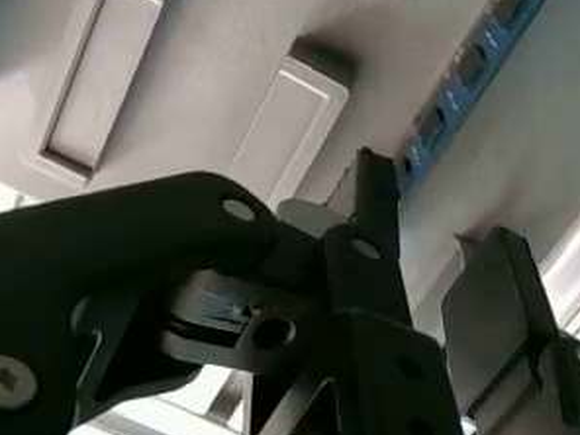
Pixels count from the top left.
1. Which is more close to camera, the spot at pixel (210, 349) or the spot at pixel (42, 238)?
The spot at pixel (42, 238).
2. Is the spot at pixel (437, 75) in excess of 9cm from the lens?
Yes.
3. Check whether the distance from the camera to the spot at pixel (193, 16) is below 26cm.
Yes.
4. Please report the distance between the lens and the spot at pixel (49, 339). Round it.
8cm.
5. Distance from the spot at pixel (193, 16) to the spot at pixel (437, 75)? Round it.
6cm.
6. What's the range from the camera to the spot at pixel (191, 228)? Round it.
11cm.
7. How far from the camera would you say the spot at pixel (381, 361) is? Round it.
9cm.
